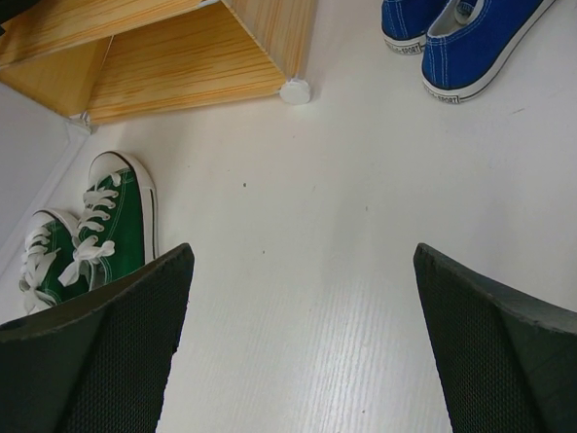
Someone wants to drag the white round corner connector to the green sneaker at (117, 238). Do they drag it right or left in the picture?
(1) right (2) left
(2) left
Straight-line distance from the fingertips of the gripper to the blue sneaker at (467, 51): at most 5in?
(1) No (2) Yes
(1) No
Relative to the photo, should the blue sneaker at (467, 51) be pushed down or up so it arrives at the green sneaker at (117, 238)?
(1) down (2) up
(1) down
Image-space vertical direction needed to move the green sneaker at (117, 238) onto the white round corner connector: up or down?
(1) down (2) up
(2) up
